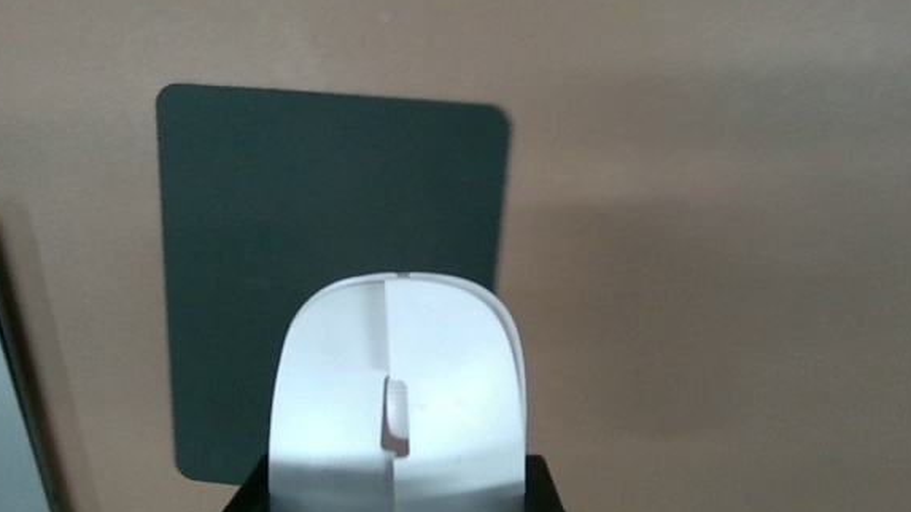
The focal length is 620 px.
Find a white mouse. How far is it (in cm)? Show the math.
Location: (398, 418)
Opposite edges: (269, 459), (523, 459)
Apparent size = 523 − 269 = 254 px
Actual size ≈ 5.8 cm
Depth = focal length × actual size / apparent size = 620 × 5.8 / 254 = 14.2 cm
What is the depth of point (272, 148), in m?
0.285
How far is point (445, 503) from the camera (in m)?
0.137
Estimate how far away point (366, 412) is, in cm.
13.9
